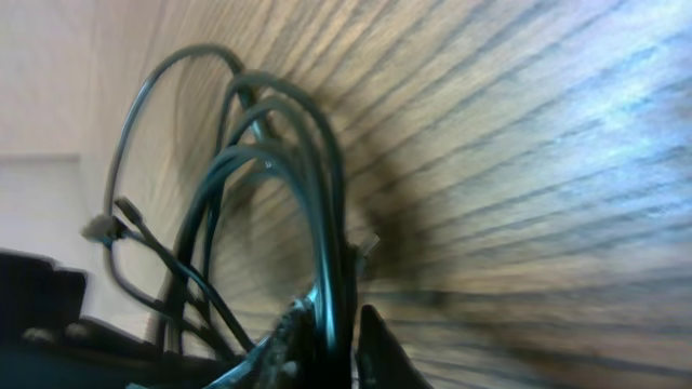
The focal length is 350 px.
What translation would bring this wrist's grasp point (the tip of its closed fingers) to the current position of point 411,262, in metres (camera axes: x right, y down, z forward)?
(0.021, -0.014, 0.013)

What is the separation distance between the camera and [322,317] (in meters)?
0.08

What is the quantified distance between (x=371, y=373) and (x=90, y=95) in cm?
67.8

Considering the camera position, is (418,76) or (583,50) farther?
(418,76)

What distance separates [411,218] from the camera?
10.5cm

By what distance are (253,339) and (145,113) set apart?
0.772ft

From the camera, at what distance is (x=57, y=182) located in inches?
32.38

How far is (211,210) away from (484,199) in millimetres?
162

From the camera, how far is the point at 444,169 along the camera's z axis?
9.4cm

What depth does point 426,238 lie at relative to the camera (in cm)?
10.2

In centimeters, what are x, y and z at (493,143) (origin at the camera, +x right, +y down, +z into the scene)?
(3.6, -1.2, 8.4)

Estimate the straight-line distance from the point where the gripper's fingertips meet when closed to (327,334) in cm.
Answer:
1.5

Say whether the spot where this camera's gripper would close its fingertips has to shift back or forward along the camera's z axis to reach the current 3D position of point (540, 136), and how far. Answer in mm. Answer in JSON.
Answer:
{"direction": "back", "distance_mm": 19}

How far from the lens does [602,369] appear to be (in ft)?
0.24

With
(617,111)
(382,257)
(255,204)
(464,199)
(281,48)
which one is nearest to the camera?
(617,111)

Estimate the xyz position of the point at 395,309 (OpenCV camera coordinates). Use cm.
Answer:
(1.7, 3.9, 11.6)

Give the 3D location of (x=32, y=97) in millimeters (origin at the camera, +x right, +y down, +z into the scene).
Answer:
(-496, -153, 556)

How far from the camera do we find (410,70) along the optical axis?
0.324ft

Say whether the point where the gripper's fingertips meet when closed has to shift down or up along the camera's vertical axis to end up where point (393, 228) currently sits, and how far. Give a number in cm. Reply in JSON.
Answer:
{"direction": "up", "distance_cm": 2.4}

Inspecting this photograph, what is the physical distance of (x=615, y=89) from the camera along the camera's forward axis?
0.213 feet

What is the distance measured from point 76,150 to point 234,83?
79.5 cm

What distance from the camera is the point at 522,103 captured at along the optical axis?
7.7 cm

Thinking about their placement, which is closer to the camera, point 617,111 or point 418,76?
point 617,111

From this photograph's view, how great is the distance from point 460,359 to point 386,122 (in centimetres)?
7.2

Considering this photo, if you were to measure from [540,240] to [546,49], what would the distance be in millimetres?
41

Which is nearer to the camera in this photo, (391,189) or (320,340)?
(320,340)

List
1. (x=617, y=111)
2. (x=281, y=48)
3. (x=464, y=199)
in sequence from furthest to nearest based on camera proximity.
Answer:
(x=281, y=48) → (x=464, y=199) → (x=617, y=111)
